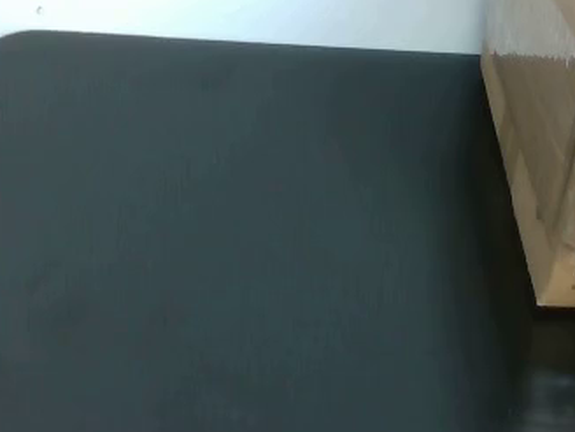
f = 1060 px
Tell me the distance from the viewpoint to the spot at pixel (28, 81). 0.597 m.
Quick one: depth of the spot at pixel (500, 216)? 0.519 m.
Please tell me the depth of the spot at pixel (6, 134) as seen from the camera. 0.558 m.
